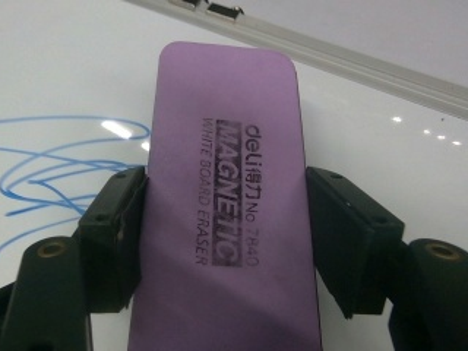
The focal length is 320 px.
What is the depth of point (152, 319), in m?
0.080
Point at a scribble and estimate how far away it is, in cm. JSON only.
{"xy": [56, 161], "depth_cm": 14.9}
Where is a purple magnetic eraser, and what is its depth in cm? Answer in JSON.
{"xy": [225, 297], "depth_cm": 8.2}
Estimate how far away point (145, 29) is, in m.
0.180
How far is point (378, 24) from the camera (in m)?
0.180
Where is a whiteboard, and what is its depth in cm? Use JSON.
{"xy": [10, 75], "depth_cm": 17.4}
